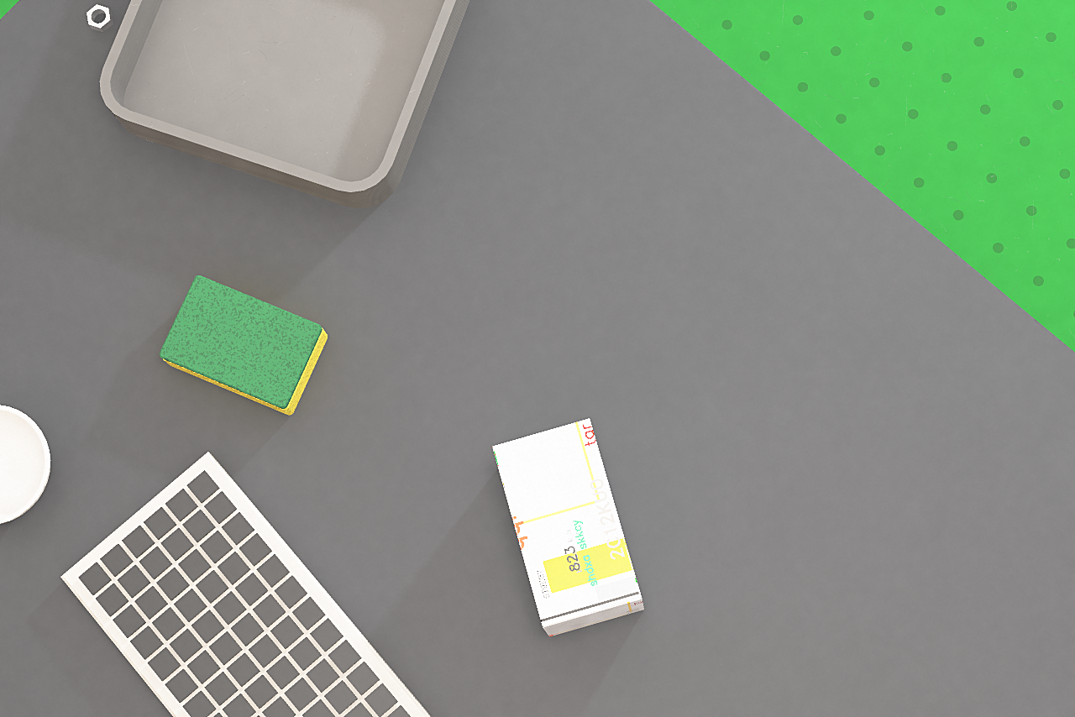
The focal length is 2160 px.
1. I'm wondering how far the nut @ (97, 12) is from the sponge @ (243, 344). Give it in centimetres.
28 cm
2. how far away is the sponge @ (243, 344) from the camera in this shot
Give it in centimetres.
147 cm
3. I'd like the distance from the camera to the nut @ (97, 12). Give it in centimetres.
156 cm
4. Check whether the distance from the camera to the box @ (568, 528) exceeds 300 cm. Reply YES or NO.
NO
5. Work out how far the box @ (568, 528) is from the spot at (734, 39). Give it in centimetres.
121 cm
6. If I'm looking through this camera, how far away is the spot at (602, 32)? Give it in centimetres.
153 cm
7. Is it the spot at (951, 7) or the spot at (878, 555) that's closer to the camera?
The spot at (878, 555)
